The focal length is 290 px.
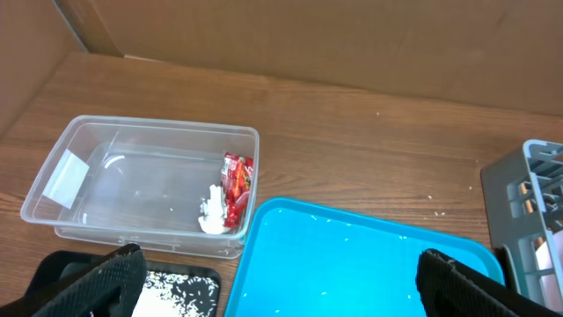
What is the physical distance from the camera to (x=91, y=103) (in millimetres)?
620

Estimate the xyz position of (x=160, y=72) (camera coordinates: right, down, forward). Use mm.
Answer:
(-289, -206, 673)

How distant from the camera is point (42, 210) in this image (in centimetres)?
41.4

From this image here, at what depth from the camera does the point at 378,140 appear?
1.960 ft

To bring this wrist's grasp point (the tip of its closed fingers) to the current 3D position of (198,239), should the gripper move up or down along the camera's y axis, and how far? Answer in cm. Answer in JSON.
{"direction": "down", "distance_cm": 7.5}

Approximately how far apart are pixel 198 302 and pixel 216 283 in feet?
0.119

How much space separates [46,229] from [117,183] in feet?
0.424

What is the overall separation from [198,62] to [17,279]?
527 mm

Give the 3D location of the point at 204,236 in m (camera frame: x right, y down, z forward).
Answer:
(-0.104, 0.102, 0.381)

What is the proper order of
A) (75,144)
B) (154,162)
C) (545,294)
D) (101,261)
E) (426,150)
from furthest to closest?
(426,150)
(154,162)
(75,144)
(545,294)
(101,261)

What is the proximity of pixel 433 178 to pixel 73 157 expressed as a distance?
65.0 cm

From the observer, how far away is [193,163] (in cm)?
54.8

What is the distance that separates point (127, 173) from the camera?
53.4 centimetres

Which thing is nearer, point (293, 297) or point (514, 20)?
point (293, 297)

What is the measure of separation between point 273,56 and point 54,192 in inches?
18.76

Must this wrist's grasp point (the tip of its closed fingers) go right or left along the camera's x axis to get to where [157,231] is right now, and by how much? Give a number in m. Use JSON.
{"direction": "left", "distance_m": 0.166}

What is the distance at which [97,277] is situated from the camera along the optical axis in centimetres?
7.2

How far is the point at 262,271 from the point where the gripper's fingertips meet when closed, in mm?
389

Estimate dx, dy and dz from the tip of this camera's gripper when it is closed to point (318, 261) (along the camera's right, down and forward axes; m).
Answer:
(0.060, 0.133, 0.371)

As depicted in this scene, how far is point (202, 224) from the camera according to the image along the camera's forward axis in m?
0.457

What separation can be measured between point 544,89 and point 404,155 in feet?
1.094

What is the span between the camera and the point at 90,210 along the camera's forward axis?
0.497m

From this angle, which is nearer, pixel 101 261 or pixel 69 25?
pixel 101 261

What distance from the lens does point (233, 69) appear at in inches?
26.96

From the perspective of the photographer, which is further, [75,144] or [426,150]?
[426,150]

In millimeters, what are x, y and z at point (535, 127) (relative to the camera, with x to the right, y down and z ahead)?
(565, -73, 632)

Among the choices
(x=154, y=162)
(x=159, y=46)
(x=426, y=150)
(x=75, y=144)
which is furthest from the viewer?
(x=159, y=46)
